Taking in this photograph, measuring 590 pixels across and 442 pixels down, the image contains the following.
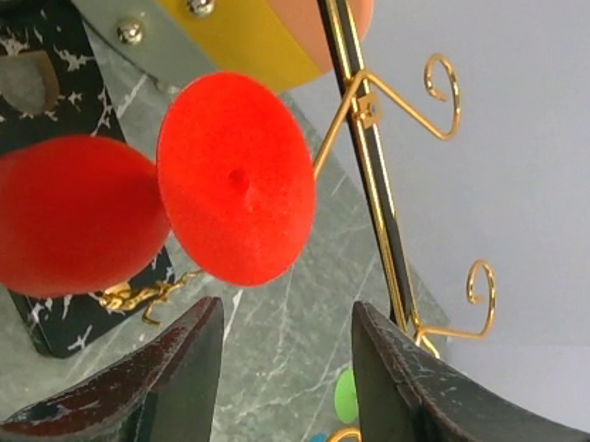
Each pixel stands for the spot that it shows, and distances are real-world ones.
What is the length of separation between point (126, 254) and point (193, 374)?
158 mm

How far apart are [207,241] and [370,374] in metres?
0.090

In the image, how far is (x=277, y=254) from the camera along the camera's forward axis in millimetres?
202

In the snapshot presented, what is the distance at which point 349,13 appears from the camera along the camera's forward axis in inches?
10.87

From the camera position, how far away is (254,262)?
193 millimetres

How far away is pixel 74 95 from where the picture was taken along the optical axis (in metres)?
0.446

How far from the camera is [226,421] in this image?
22.65 inches

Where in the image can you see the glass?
(80, 231)

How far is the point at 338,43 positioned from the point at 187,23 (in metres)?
0.207

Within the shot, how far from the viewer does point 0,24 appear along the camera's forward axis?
401 mm

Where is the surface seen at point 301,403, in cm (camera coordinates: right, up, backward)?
(0.8, -22.8, -68.8)

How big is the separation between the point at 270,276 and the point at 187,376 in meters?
0.104

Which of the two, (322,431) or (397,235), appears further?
(322,431)

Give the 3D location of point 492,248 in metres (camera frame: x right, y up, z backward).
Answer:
(0.317, -0.045, -0.889)

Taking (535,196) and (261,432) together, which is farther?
(535,196)

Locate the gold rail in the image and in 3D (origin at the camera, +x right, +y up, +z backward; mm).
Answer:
(385, 184), at (48, 19, -296)

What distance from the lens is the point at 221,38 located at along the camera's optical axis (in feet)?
1.459

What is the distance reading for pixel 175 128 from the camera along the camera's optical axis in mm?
174

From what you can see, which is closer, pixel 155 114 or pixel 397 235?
pixel 397 235
